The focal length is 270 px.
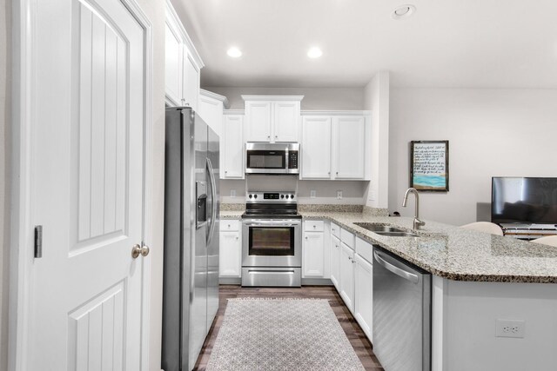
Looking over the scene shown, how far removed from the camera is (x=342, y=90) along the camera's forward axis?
4039mm

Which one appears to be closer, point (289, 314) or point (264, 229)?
point (289, 314)

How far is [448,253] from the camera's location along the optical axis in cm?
144

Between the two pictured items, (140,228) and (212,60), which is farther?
(212,60)

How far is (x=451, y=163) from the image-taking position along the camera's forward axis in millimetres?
3973

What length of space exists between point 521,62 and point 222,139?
3781 millimetres

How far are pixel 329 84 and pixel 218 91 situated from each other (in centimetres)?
164

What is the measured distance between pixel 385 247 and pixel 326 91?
9.85 feet

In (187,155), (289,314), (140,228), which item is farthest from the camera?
(289,314)

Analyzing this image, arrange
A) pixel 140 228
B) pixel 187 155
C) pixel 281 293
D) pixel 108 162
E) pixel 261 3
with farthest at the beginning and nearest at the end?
1. pixel 281 293
2. pixel 261 3
3. pixel 187 155
4. pixel 140 228
5. pixel 108 162

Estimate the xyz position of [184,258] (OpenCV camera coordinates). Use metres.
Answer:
(-0.58, 0.45, 1.64)

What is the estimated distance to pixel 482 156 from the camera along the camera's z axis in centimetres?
399

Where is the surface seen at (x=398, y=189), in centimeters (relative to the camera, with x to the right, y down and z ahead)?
(177, 6, 396)

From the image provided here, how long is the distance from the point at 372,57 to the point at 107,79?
9.41 feet

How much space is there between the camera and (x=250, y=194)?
390 centimetres

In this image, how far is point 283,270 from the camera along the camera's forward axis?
334 centimetres

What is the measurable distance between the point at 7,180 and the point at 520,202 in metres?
5.03

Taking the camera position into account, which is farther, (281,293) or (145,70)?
(281,293)

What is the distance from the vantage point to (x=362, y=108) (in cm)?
403

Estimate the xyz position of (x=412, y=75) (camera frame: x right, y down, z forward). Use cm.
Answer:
(177, -146, 355)

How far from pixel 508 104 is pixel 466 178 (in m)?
1.27

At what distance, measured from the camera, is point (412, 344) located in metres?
1.31

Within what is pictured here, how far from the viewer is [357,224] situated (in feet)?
8.82
